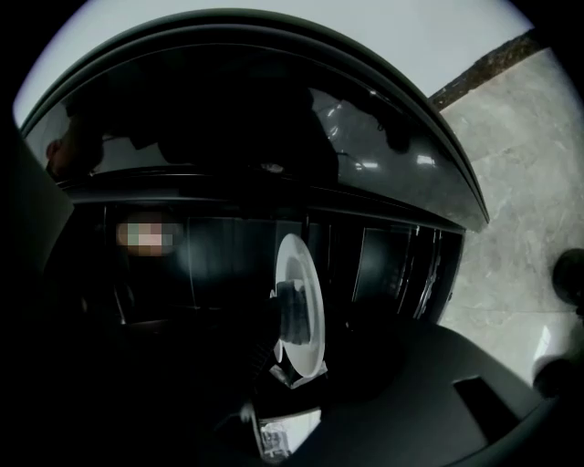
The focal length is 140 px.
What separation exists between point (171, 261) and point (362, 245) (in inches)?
18.53

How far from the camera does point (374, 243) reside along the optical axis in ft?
1.069

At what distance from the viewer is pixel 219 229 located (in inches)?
12.24

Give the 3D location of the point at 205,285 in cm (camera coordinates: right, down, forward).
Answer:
(-23.2, 13.4, 30.0)

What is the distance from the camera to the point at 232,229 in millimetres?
318

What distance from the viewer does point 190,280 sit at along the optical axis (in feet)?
0.932

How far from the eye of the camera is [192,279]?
0.288 metres

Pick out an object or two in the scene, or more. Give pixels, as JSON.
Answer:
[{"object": "plate", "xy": [310, 306]}]

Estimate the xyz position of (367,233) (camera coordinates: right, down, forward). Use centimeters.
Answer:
(16.8, 0.3, 31.4)

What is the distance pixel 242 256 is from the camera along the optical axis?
1.058 feet

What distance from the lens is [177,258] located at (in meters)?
0.273

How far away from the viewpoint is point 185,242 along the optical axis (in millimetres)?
279
